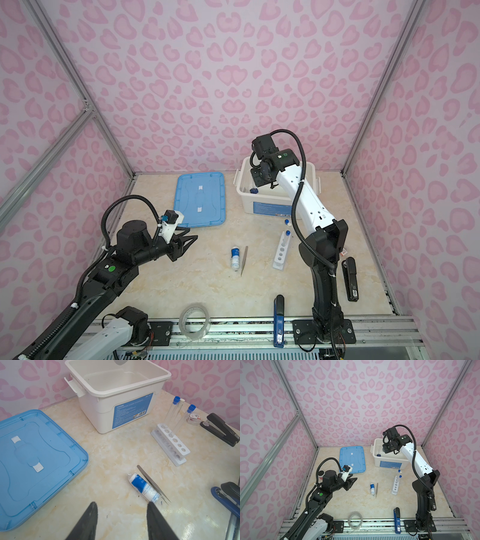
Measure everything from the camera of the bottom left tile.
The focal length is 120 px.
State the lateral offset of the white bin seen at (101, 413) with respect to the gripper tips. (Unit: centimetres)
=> Just about 5.6 centimetres to the left.
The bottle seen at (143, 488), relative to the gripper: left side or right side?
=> Right!
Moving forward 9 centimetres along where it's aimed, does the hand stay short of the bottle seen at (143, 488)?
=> yes
